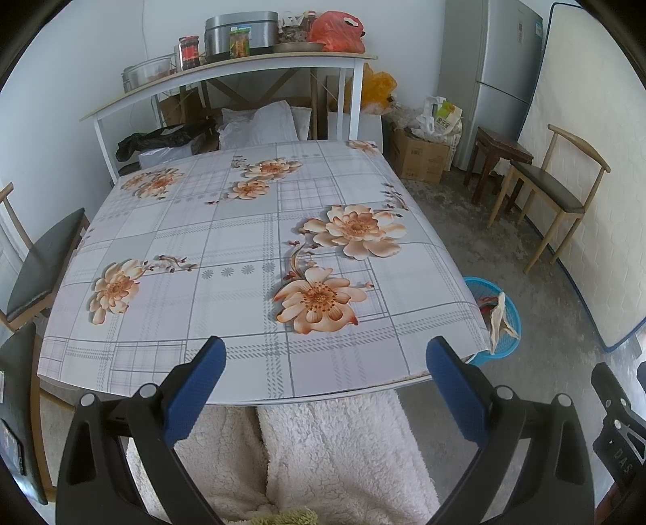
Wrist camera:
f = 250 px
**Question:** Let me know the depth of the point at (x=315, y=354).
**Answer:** 0.206 metres

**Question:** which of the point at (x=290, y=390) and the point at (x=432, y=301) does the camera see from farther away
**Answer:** the point at (x=432, y=301)

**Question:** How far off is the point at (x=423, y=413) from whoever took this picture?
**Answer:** 0.562 metres

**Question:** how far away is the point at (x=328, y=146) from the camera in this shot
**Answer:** 0.531 metres

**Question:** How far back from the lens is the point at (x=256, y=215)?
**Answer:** 0.342 metres

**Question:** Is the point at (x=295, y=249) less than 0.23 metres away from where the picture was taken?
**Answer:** no

